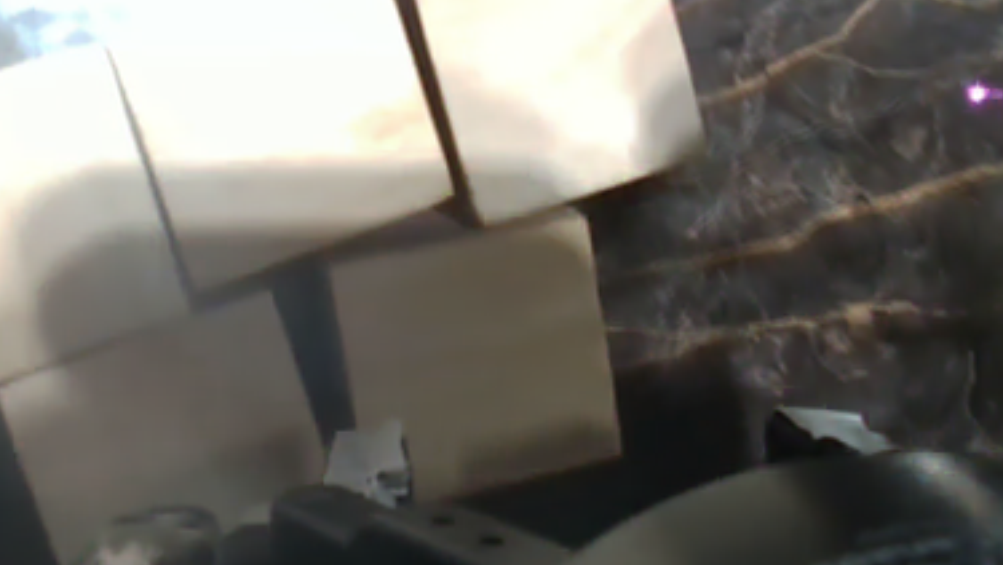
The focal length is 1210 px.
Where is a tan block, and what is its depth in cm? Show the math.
Position in the image: (472, 325)
Edge pixels: (350, 387), (604, 334)
Size in the image = sqrt((604 - 350)^2 + (387 - 334)^2) = 259 px
True size: about 4.9 cm
Depth = focal length * true size / size in the image = 1210 * 4.9 / 259 = 22.9 cm
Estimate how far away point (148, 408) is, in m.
0.21
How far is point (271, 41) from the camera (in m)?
0.21
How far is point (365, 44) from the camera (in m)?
0.21
